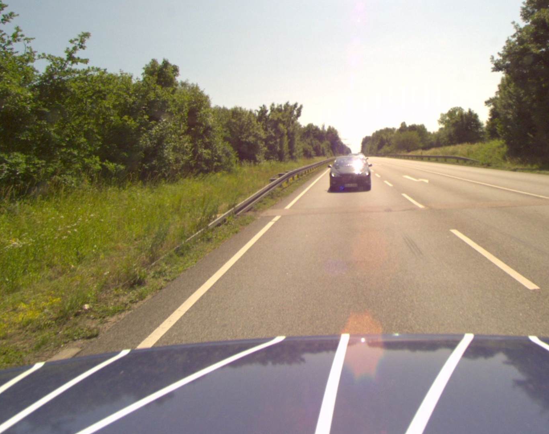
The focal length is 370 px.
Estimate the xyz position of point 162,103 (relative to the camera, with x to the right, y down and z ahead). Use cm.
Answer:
(-400, -424, 1405)

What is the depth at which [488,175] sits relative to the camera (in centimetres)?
1762

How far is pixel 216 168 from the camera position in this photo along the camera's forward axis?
2048 cm

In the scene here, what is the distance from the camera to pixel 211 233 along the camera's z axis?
771 cm

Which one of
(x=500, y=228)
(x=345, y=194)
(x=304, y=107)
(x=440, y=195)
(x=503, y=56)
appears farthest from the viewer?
(x=304, y=107)

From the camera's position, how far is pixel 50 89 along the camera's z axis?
9805 mm

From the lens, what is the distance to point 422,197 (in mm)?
11632

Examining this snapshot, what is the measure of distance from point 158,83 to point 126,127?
2620mm

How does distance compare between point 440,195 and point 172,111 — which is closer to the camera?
point 440,195

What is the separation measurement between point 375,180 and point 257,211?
10.4 metres

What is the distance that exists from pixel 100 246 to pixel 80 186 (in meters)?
3.44

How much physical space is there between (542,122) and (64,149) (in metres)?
26.4

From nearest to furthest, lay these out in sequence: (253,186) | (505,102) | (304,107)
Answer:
(253,186)
(505,102)
(304,107)

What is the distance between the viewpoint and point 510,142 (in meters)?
26.8

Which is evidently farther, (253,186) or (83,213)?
(253,186)

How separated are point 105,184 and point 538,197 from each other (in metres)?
13.1

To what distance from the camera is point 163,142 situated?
14.3 metres

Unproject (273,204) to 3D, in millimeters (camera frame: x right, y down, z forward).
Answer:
(72, -433, 12279)

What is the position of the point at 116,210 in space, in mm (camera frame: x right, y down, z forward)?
(-3540, -238, 9564)

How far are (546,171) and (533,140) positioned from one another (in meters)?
8.52

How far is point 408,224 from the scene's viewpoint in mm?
7781

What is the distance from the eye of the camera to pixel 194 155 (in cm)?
1737
